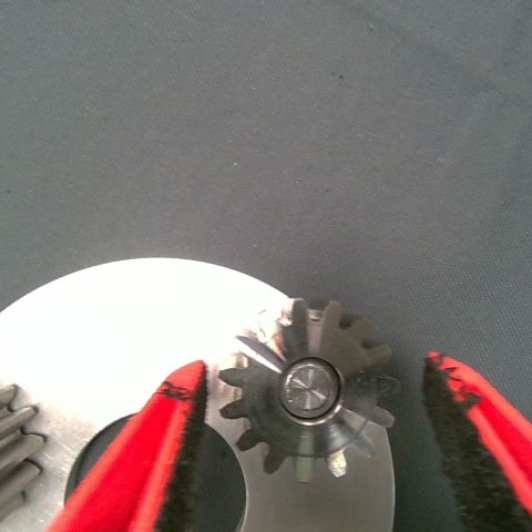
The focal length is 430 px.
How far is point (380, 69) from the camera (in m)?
0.144
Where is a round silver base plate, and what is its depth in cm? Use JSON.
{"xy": [91, 343], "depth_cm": 12.0}
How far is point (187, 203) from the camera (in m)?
0.136
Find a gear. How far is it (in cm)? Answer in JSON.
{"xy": [308, 379], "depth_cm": 9.0}
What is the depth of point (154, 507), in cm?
6.0
